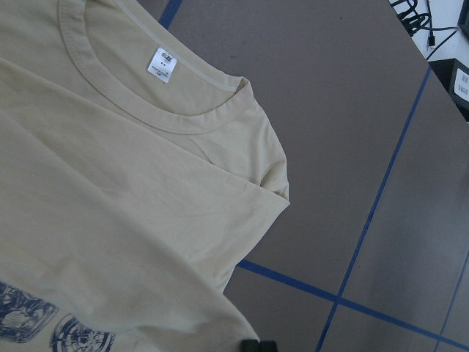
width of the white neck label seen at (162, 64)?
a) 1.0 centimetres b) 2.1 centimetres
b
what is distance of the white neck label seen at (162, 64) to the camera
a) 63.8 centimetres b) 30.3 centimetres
b
